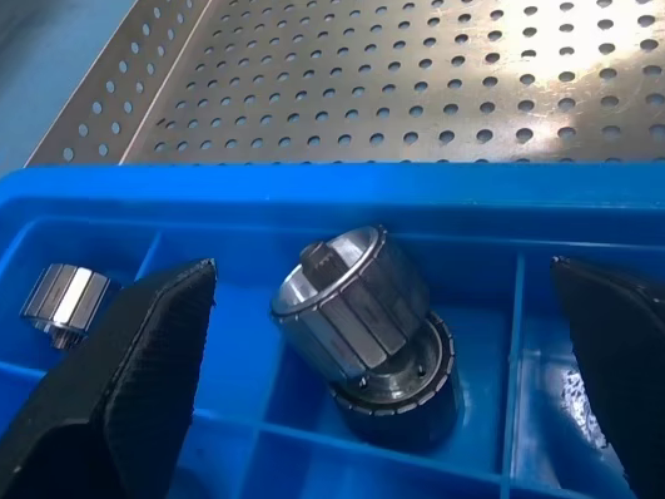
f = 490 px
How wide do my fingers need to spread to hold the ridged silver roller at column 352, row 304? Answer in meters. That'd be about 0.034 m.
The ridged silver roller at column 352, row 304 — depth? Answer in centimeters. About 11.1 cm.
